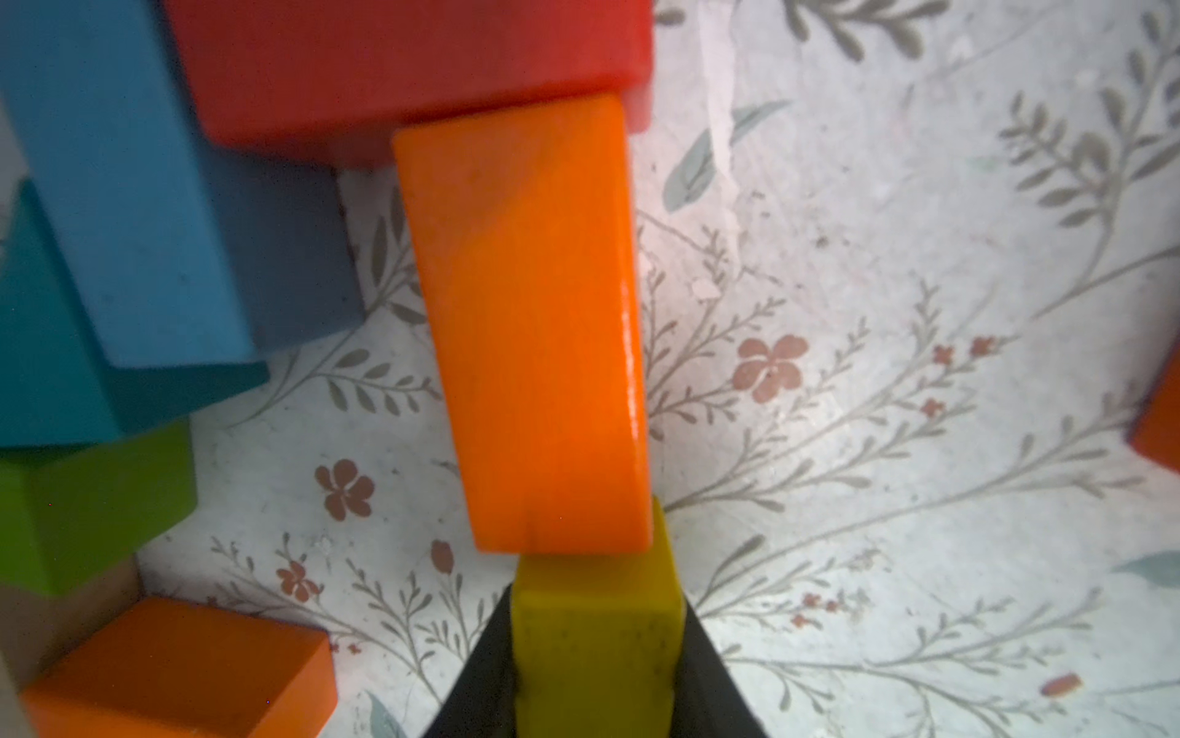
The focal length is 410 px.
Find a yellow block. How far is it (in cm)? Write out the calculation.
Location: (584, 634)
Edge pixels: (512, 618), (684, 618)
Apparent span = 684 - 512 = 172 px
True span ≈ 2.9 cm
Distance from the camera = focal length * true span / apparent span = 410 * 2.9 / 172 = 6.9 cm
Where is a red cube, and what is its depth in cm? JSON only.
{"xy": [309, 75], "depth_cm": 5.0}
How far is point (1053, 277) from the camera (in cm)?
7.0
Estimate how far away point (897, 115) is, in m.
0.066
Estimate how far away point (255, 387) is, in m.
0.093
